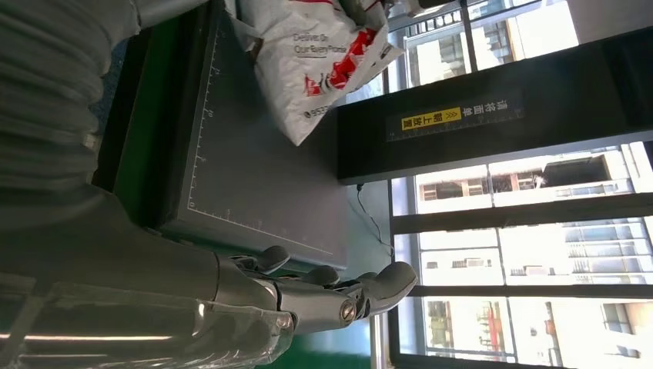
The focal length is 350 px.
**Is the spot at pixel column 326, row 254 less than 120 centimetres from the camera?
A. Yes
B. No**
A. Yes

